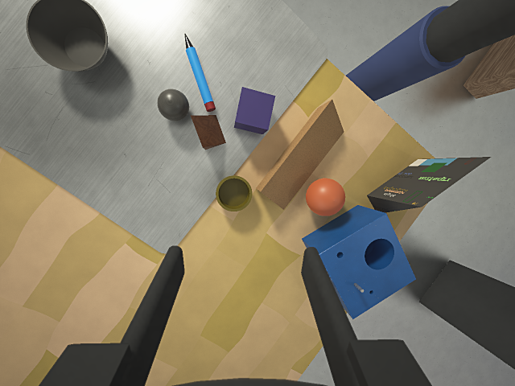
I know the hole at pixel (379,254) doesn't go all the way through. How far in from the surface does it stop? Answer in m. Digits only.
0.043
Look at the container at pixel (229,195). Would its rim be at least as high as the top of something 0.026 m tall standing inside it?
no
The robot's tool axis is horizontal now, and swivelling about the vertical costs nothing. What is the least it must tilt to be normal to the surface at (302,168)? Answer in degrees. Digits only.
50
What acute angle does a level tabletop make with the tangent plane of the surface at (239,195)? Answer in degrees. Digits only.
0
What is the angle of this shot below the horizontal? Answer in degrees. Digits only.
79
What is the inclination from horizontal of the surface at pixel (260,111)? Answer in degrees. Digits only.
0
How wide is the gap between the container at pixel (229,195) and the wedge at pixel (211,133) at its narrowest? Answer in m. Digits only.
0.047
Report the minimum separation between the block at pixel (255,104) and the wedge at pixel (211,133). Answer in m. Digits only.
0.018
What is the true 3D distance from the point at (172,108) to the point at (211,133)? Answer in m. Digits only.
0.056
